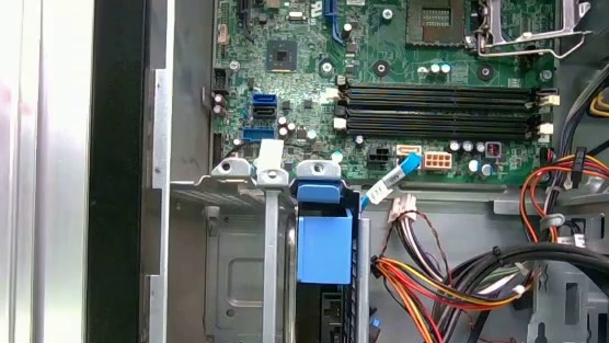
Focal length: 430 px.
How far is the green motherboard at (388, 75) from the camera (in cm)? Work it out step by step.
Real size ≈ 24.2 cm
Edges: (214, 75), (552, 75)
Size in the image = 552 - 214 = 338 px
Depth = focal length × real size / size in the image = 430 × 24.2 / 338 = 30.8 cm
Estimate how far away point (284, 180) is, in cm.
16.9
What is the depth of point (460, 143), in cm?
30.6
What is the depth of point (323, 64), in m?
0.311
